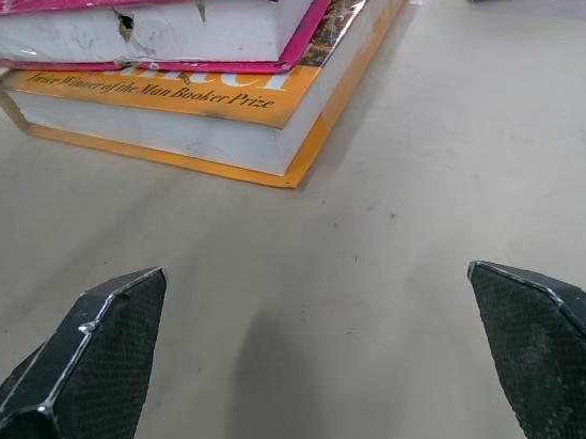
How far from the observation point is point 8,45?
186mm

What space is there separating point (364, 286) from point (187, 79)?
10.8cm

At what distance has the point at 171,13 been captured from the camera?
0.503 feet

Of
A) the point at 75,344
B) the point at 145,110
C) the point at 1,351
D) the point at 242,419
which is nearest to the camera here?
the point at 75,344

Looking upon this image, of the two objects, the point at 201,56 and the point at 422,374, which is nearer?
the point at 422,374

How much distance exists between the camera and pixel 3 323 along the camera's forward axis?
0.134 metres

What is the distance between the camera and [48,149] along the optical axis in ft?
0.656

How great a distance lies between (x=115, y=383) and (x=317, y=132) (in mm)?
125

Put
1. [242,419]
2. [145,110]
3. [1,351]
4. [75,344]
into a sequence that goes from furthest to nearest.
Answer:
[145,110], [1,351], [242,419], [75,344]

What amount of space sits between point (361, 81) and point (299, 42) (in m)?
0.050

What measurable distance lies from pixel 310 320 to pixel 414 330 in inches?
1.14

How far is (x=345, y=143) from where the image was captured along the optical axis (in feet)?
0.576

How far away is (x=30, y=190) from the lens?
0.591 ft

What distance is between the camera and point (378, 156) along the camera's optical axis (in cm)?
16.7

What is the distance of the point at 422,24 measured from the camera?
0.231 meters

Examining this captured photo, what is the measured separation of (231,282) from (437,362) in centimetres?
6.5

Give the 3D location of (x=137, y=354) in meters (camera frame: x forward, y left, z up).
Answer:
(0.079, 0.030, -0.026)

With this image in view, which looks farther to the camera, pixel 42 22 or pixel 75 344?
pixel 42 22

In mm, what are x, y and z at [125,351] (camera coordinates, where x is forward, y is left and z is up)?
(74, 30, -24)

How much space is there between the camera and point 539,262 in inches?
4.97

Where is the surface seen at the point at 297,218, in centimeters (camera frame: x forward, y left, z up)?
(15.1, -0.1, 0.0)

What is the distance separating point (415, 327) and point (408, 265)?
2.2 cm

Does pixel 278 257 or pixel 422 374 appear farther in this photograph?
pixel 278 257
